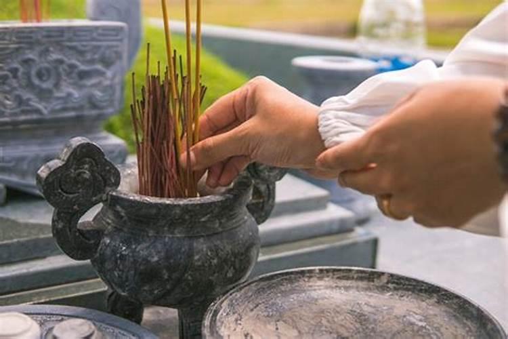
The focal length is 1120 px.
**Question:** Report the depth value at the bronze incense burner. Roughly is fine.
**Answer:** about 110 cm

**Question:** Estimate how far the censer handle seen at (77, 194) lies from the bronze incense burner seen at (157, 235) in the physical scene. Roughly is fine.
**Answer:** about 9 cm

**Question:** What's the depth of the censer handle seen at (77, 194) in this frame? Roughly is fine.
**Answer:** about 112 cm

**Question:** Given the spot at (67, 206) and the spot at (94, 66), return the one closer to the camera.
**Answer:** the spot at (67, 206)

**Question:** Depth to the spot at (278, 106), please. Roughly is fine.
**Answer:** about 111 cm

**Question:** Depth to the spot at (273, 105), please. Roughly is fine.
**Answer:** about 111 cm

**Question:** How far do you reckon the spot at (94, 66) is from the spot at (278, 106)? Roughly is fine.
**Answer:** about 44 cm

